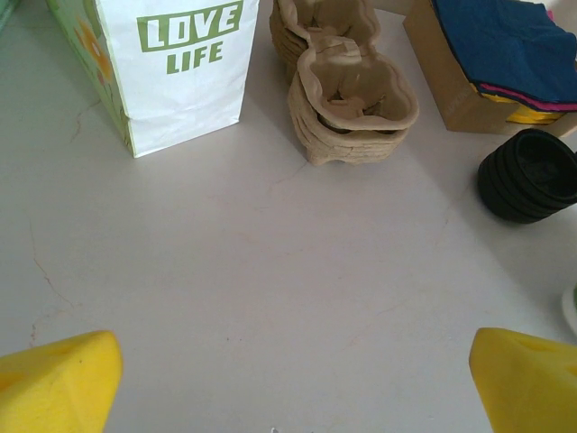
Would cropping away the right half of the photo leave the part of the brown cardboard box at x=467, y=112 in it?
no
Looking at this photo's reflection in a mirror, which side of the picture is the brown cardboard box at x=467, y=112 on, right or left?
left
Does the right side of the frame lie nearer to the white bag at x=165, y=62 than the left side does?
no
